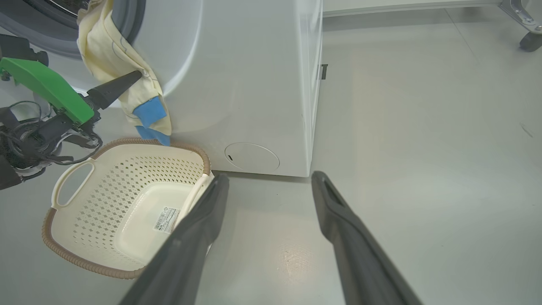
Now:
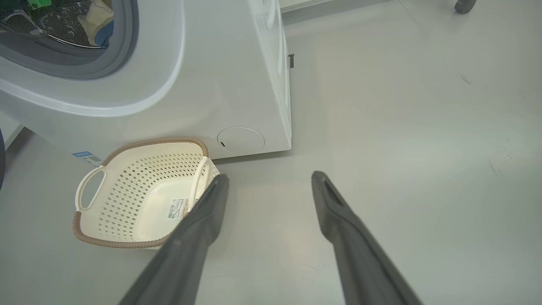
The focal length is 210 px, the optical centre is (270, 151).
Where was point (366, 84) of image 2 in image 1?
[407, 114]
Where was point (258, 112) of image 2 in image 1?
[279, 132]
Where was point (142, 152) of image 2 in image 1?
[138, 150]
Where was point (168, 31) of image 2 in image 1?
[182, 14]
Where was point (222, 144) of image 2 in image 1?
[230, 157]
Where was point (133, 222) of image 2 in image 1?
[116, 224]
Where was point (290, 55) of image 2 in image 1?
[324, 65]
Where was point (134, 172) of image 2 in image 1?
[128, 169]
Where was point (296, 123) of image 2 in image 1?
[318, 145]
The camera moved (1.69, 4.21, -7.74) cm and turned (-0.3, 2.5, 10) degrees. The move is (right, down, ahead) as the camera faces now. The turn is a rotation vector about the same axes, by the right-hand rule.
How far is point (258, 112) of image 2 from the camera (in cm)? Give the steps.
In image 1: (279, 132)
Lens distortion: small
Corrected for the turn = (279, 132) rotated by (0.3, -2.5, -10) degrees = (266, 130)
Parallax in y = 130 - 112 = 18 px
Pixels from centre = 130 - 151 = -21 px
Depth = (focal length · move down - pixels from centre · move ahead) / parallax = (210 · 4.21 - (-21) · (-7.74)) / 18 = (884.1 - 162.54) / 18 = 721.56 / 18 = 40.1 cm
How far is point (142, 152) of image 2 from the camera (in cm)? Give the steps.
In image 1: (138, 150)
Lens distortion: small
Corrected for the turn = (138, 150) rotated by (0.3, -2.5, -10) degrees = (127, 173)
Parallax in y = 173 - 152 = 21 px
Pixels from centre = 173 - 151 = 22 px
Depth = (focal length · move down - pixels from centre · move ahead) / parallax = (210 · 4.21 - 22 · (-7.74)) / 21 = (884.1 - (-170.28)) / 21 = 1054.38 / 21 = 50.2 cm
